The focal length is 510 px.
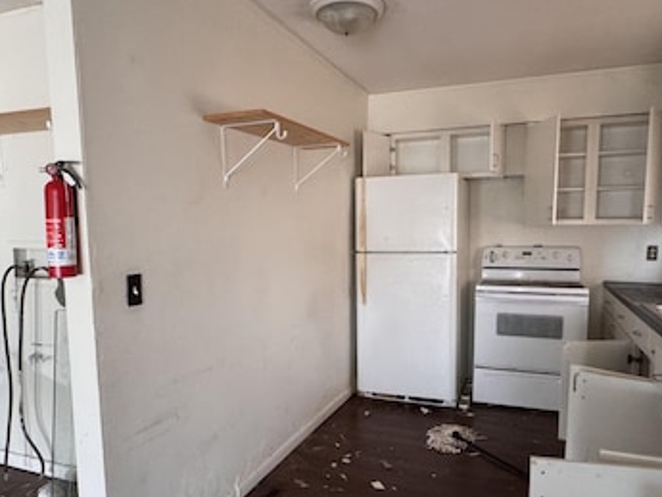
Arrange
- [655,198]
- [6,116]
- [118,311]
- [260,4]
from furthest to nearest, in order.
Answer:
[655,198]
[260,4]
[6,116]
[118,311]

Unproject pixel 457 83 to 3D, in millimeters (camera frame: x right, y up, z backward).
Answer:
(910, 1168, -3730)

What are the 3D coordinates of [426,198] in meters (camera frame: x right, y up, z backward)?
(0.63, 0.32, -3.37)

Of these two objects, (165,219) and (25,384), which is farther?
(25,384)

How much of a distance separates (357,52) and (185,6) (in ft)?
4.42

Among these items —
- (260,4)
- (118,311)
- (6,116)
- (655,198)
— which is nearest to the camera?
(118,311)

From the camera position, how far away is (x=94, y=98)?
153 centimetres

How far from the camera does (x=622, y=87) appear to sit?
342 centimetres

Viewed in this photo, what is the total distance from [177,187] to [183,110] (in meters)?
0.28

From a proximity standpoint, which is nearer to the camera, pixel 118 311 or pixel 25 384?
pixel 118 311

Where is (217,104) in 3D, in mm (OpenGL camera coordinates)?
(-459, 576, -2113)

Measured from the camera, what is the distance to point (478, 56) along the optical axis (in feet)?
10.3

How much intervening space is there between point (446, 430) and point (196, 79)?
2361mm

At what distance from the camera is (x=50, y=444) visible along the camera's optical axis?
2.52 metres

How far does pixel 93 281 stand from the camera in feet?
4.98

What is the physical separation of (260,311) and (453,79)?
2227mm

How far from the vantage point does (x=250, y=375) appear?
2376 mm

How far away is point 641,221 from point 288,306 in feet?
7.34

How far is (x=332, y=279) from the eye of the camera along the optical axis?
3378 mm

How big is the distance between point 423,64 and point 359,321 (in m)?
1.74

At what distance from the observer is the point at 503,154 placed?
12.0 ft

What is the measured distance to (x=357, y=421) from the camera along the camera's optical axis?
3.19 m

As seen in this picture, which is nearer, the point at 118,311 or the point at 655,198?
the point at 118,311
